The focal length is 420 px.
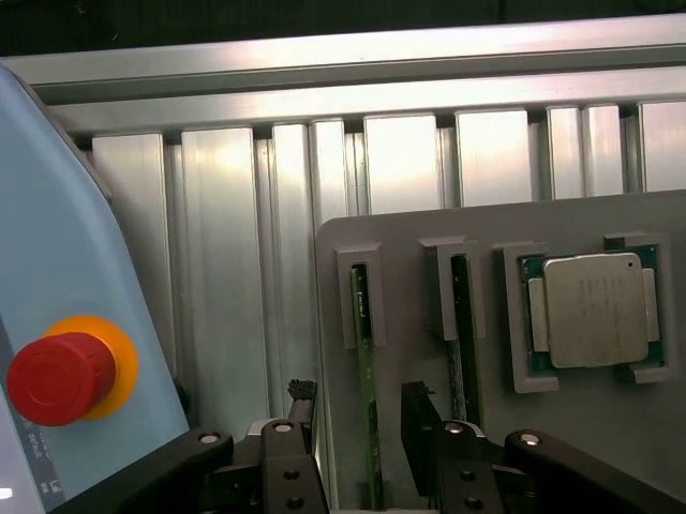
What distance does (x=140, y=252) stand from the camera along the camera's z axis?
0.598 ft

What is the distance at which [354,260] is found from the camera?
0.15 m

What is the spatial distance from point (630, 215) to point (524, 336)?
0.07 m

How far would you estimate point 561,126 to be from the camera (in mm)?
183

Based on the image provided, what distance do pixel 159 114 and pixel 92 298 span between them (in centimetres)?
8.5

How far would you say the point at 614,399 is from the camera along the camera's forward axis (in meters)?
0.17

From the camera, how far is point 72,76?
0.597 feet

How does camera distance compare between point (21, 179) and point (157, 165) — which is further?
point (157, 165)

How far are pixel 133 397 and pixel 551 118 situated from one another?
20.3cm

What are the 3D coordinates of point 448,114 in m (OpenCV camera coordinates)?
(0.047, -0.065, 0.184)

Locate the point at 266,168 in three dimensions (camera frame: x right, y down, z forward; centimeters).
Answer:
(-3.3, -4.1, 18.7)

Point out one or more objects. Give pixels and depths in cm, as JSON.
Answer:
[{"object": "ram", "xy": [362, 321], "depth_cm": 15.6}, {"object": "processor", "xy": [595, 310], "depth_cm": 16.1}]

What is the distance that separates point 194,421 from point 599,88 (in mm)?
228

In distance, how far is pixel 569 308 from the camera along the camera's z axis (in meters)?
0.16

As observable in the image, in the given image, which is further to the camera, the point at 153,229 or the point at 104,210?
the point at 153,229

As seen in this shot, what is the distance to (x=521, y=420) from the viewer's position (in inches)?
6.85

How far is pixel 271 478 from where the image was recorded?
82mm
